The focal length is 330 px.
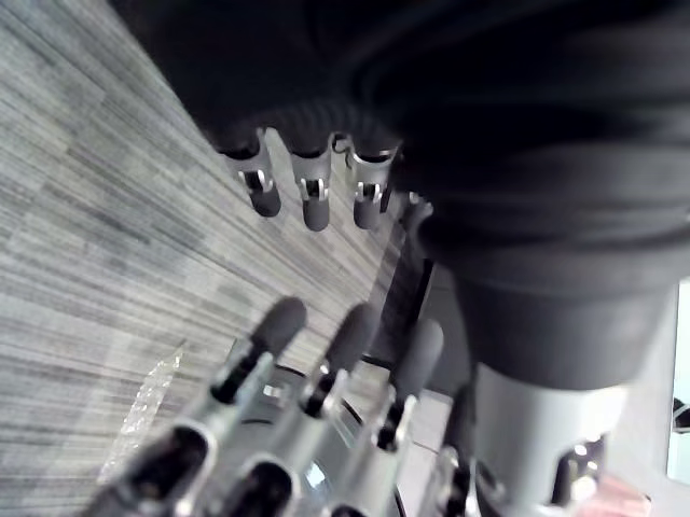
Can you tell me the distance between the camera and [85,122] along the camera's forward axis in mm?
539

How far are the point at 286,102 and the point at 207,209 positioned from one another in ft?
2.420

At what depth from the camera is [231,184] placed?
2.547ft

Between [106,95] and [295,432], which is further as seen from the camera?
[106,95]

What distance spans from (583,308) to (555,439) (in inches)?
1.07

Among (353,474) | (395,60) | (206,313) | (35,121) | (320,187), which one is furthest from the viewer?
(206,313)

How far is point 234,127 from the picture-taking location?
0.306 feet

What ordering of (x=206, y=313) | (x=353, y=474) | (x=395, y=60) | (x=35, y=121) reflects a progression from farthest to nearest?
(x=206, y=313) > (x=35, y=121) > (x=353, y=474) > (x=395, y=60)

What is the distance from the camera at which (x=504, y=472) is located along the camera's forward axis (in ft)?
0.218

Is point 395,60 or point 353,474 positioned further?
point 353,474

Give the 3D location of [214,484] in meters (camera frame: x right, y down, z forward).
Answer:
(-0.024, 0.036, 0.055)

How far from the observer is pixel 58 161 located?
1.702 ft

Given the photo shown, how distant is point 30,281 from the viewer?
0.509 meters

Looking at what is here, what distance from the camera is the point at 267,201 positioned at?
15.0cm

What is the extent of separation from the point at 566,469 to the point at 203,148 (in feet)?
2.642

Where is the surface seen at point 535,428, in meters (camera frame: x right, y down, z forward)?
(0.036, 0.031, 0.064)

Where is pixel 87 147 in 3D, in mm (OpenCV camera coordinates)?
(-447, -207, 547)

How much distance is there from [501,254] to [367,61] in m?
0.044

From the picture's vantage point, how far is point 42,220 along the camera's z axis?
51.1 centimetres

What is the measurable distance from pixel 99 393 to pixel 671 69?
805mm

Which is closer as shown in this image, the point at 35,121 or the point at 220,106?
the point at 220,106

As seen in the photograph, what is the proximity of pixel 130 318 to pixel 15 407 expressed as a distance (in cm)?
20.5

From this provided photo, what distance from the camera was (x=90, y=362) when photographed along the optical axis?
58.8 cm
